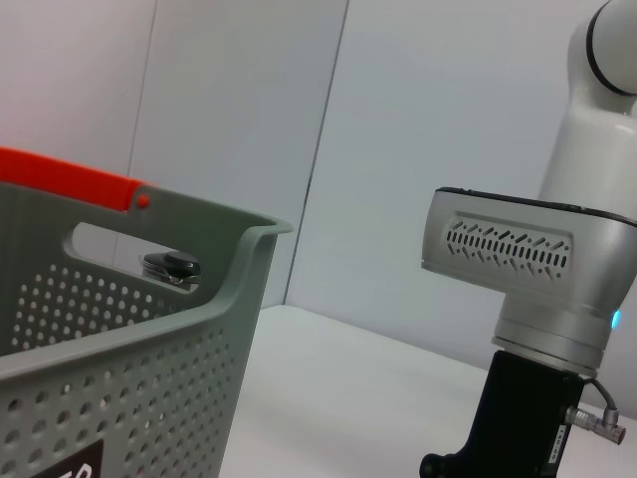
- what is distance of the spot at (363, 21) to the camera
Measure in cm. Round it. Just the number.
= 88
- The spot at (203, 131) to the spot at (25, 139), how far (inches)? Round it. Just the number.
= 9
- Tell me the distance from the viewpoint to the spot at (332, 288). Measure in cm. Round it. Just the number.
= 92
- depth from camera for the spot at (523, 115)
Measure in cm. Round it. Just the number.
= 81
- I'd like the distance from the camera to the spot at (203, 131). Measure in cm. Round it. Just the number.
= 66
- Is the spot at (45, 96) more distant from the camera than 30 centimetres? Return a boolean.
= True
